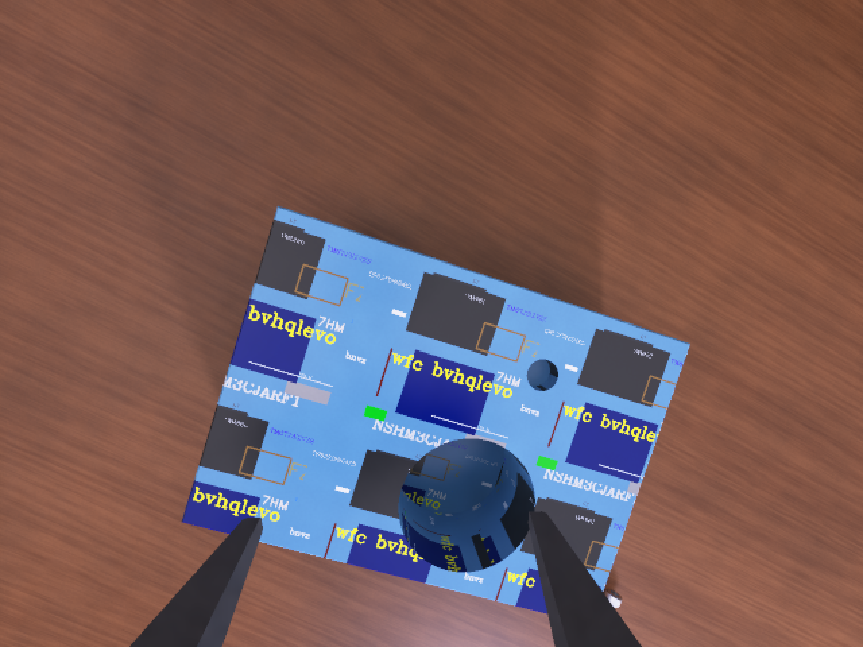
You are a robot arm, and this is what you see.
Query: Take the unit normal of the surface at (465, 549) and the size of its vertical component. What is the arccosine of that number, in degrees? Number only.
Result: 90
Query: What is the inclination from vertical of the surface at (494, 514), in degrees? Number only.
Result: 0
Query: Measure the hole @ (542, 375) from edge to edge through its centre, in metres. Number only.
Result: 0.01
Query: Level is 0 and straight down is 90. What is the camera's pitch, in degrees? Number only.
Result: 82
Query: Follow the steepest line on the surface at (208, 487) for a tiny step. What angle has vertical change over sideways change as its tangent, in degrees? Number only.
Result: 0
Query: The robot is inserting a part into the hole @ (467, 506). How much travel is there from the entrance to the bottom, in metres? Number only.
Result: 0.04
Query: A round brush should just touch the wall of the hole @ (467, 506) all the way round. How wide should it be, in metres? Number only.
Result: 0.04
